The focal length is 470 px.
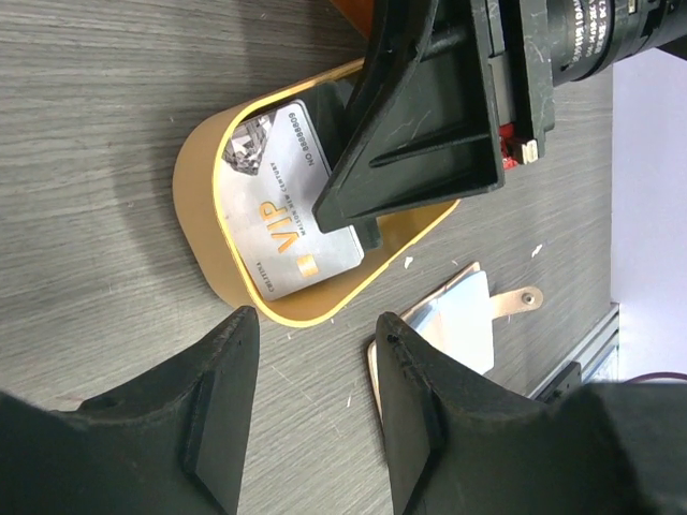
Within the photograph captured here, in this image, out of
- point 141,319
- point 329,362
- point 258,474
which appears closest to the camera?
point 141,319

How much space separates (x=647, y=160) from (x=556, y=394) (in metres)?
0.37

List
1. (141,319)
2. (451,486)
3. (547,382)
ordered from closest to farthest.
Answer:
(451,486), (141,319), (547,382)

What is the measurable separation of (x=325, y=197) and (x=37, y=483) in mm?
165

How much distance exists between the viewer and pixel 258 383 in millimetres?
244

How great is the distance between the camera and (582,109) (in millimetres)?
582

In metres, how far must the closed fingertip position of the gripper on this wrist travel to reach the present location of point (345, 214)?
0.07

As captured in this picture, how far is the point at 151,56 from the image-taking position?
19.2 centimetres

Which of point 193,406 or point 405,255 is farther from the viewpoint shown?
point 405,255

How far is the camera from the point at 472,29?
165 mm

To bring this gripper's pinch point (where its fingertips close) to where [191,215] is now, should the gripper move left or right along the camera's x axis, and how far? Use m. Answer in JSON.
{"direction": "left", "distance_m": 0.054}

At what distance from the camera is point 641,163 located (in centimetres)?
67.6

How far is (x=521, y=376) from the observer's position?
50.0 centimetres

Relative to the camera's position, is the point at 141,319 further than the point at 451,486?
Yes

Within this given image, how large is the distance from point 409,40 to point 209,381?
0.14 metres

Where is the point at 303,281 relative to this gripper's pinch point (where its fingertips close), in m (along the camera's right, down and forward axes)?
(-0.011, -0.007, 0.079)

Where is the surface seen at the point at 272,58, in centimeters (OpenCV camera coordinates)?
(-3.7, -10.3, 23.8)

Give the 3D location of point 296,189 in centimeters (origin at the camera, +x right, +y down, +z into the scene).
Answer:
(-2.2, -3.1, 21.3)

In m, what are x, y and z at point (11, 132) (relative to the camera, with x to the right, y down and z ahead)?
(-0.117, -0.044, 0.157)

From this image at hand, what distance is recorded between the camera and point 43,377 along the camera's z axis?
6.67 inches

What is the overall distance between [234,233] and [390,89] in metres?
0.09

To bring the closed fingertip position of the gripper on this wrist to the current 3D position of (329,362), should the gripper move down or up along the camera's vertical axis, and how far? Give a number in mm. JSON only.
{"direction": "down", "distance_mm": 45}

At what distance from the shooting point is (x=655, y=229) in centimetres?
68.8

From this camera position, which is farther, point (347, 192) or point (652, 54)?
point (652, 54)

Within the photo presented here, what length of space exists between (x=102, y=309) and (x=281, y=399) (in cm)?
11.3

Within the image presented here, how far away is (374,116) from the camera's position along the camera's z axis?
0.18 metres

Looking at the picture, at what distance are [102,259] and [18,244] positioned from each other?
30 mm
